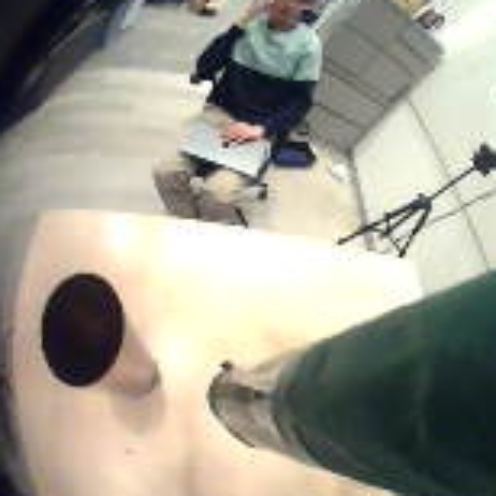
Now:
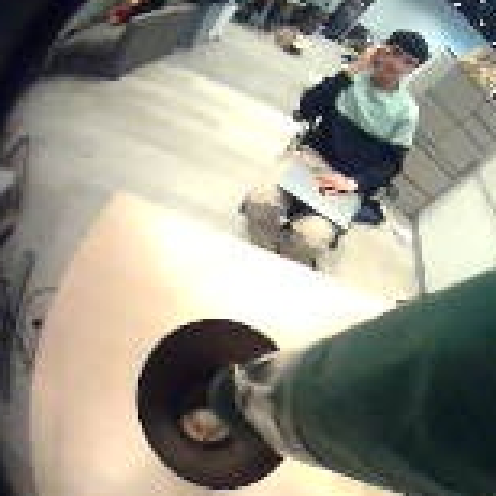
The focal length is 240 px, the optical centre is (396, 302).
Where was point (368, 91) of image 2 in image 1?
[266, 36]
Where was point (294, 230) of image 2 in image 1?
[204, 189]
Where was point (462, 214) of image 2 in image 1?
[396, 140]
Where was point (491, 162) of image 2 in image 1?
[421, 85]
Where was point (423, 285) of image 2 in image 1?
[365, 219]
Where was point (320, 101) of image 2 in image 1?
[218, 57]
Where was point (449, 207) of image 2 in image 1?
[382, 136]
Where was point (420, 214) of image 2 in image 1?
[355, 147]
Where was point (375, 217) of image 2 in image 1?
[305, 159]
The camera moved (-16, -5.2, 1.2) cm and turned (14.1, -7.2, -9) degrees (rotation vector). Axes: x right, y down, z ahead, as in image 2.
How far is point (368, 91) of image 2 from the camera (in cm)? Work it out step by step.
In image 1: (266, 36)
Lens distortion: too large to triangulate
Depth ≈ 79.8 cm
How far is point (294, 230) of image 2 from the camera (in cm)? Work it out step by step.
In image 1: (204, 189)
Lens distortion: too large to triangulate
Depth ≈ 78.7 cm
